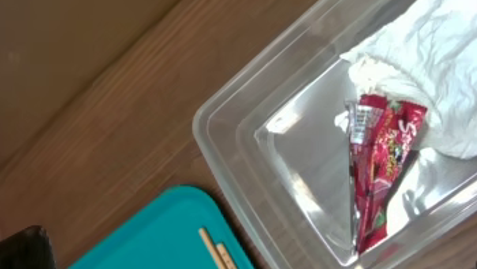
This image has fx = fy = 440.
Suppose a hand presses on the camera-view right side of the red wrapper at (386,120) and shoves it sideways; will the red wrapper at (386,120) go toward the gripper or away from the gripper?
toward the gripper

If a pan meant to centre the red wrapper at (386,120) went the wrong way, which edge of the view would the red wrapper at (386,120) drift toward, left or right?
right

